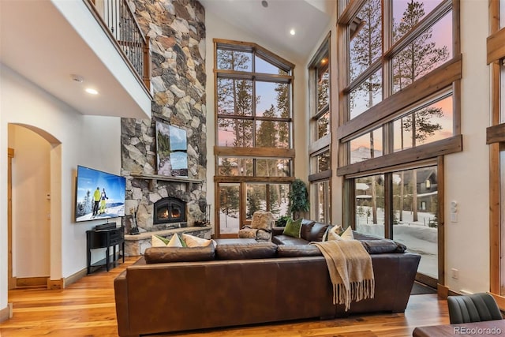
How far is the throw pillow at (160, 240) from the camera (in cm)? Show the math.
Opposite edges: (151, 240), (168, 242)
Physical size ≈ 20.5 cm
Size in the image = sqrt((168 - 151)^2 + (242 - 240)^2) = 17 px
Focal length ≈ 270 px
Depth = focal length * physical size / size in the image = 270 * 20.5 / 17 = 325.6 cm
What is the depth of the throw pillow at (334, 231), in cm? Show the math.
Opposite edges: (323, 235), (343, 232)
Physical size ≈ 27.8 cm
Size in the image = sqrt((343 - 323)^2 + (235 - 232)^2) = 20 px
Depth = focal length * physical size / size in the image = 270 * 27.8 / 20 = 375.3 cm
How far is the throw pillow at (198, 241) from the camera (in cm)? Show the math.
Opposite edges: (181, 236), (211, 243)
Physical size ≈ 35.4 cm
Size in the image = sqrt((211 - 181)^2 + (243 - 236)^2) = 31 px
Depth = focal length * physical size / size in the image = 270 * 35.4 / 31 = 308.3 cm
